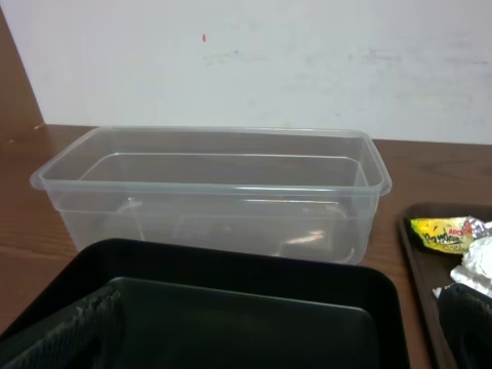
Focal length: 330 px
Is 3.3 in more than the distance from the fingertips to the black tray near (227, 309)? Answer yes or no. No
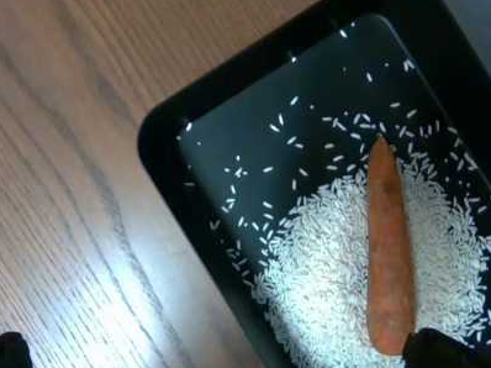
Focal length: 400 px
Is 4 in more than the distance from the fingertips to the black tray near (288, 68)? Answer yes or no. No
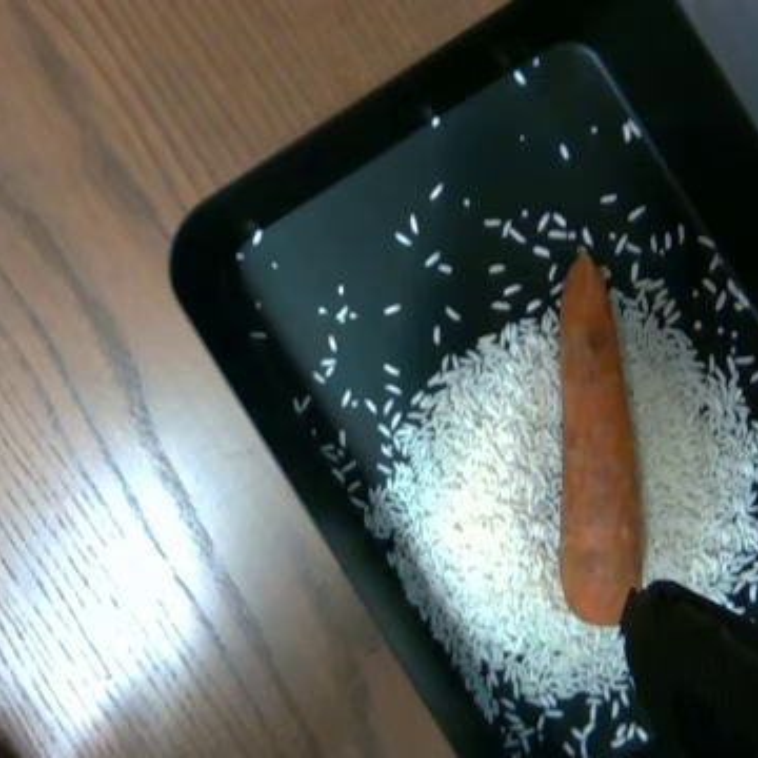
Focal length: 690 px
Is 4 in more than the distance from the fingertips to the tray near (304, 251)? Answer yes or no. No
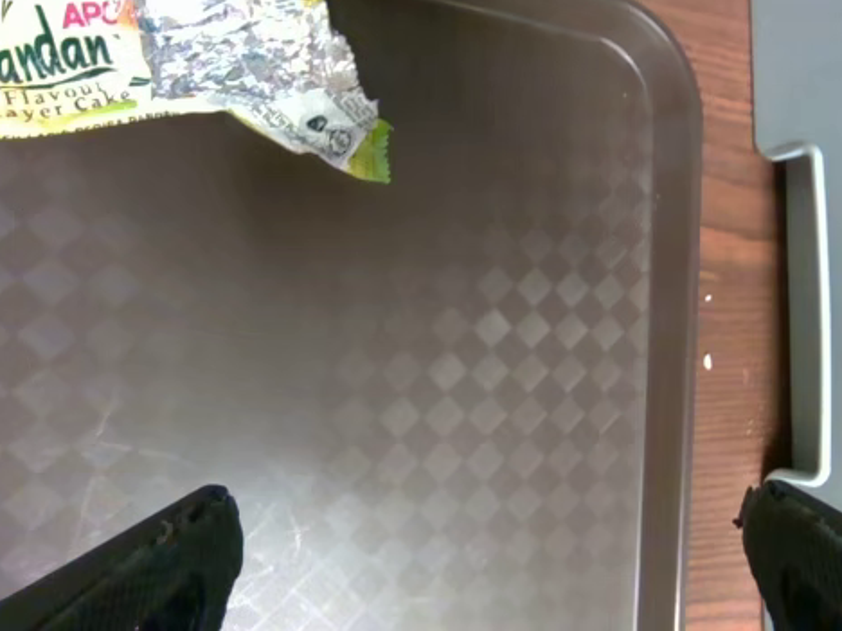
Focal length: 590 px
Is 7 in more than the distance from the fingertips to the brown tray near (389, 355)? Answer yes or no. Yes
